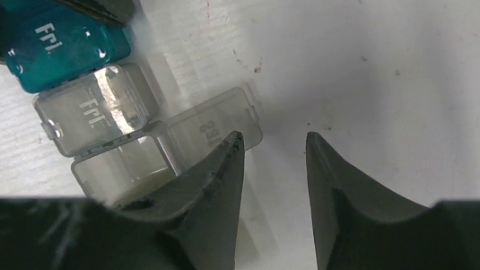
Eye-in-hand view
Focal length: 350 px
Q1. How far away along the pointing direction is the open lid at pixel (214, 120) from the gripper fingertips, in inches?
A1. about 0.5 in

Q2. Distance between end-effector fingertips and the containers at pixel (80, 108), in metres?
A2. about 0.079 m

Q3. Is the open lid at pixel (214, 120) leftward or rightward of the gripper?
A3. left

